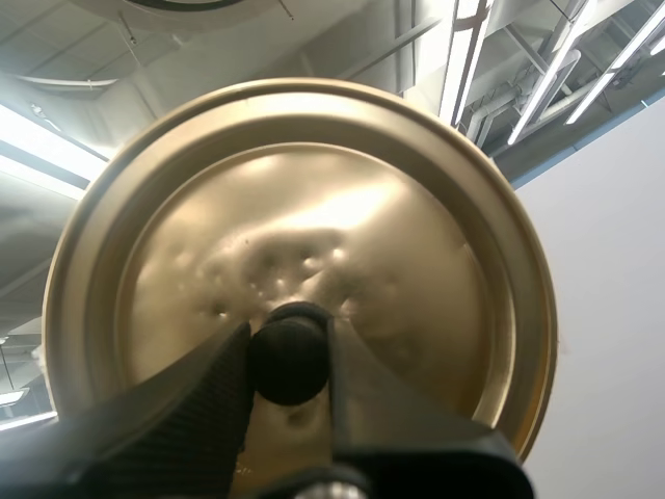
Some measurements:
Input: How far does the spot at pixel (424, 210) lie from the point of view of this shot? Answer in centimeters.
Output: Around 14.6 cm.
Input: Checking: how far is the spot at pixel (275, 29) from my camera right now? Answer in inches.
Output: The spot at pixel (275, 29) sits about 65.1 in away.
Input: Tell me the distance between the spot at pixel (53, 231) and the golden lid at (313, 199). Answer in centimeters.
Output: I get 315.1 cm.
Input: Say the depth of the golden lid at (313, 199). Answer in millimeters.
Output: Around 146 mm.
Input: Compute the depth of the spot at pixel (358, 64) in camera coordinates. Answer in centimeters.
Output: About 192.9 cm from the camera.
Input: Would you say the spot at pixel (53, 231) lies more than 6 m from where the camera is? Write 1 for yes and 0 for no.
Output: 0
